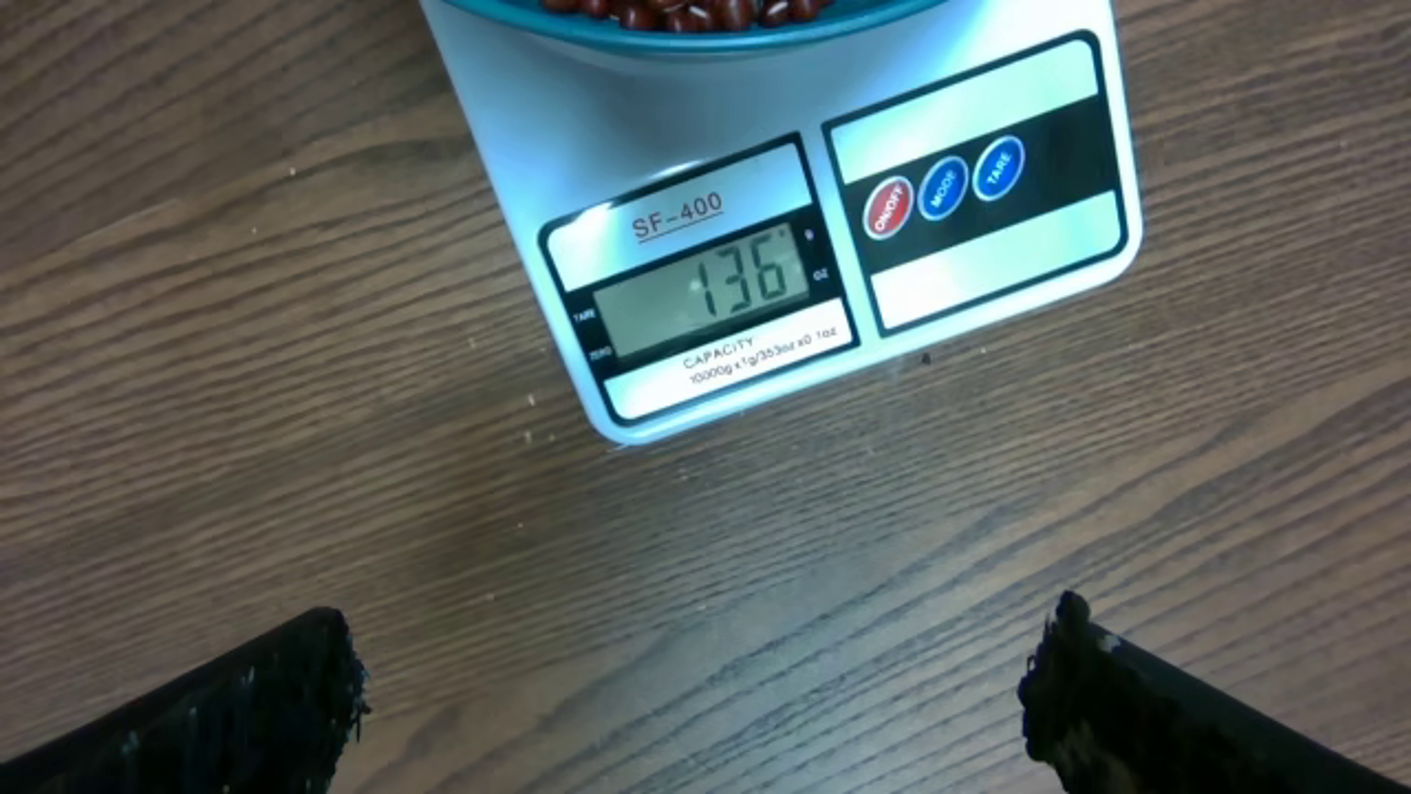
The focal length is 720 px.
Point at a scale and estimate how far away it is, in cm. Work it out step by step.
Location: (790, 210)
Edges: (508, 221), (1140, 221)
Size in pixels = 1140 - 508 = 632 px
Physical size ≈ 16.0 cm
Distance from the camera = focal length × physical size / size in pixels = 720 × 16.0 / 632 = 18.2 cm
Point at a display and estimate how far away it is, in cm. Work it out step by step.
Location: (722, 285)
Edges: (605, 323), (799, 258)
Size in pixels = √((799 - 605)² + (323 - 258)²) = 205 px
Physical size ≈ 5.2 cm
Distance from the camera = focal length × physical size / size in pixels = 720 × 5.2 / 205 = 18.3 cm
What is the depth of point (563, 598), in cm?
21.5
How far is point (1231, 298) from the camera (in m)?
0.202
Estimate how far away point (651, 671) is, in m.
0.220
